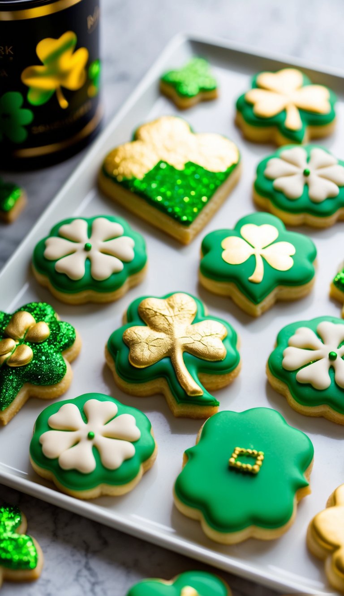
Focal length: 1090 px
(1) Could you tell me the width of the shamrock-shaped cookie located at <171, 175>?
Solution: 8.3 cm or so.
(2) What's the physical length of the white icing shamrock on green cookie located at <89, 436>?
Solution: Approximately 5.1 cm.
(3) For a two-finger grasp, how wide is the green royal icing located at <239, 488>?
Solution: It measures about 6.8 cm.
(4) Can u tell how long the white flower petal icing located at <89, 248> is
Solution: I'd say 5.0 cm.
